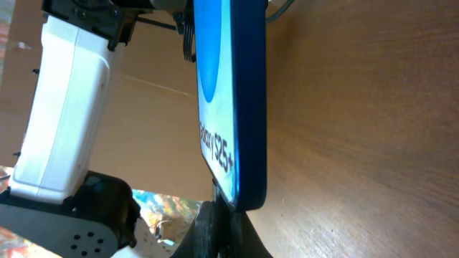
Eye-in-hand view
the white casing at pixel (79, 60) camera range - 22 cm
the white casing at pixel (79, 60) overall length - 18 cm
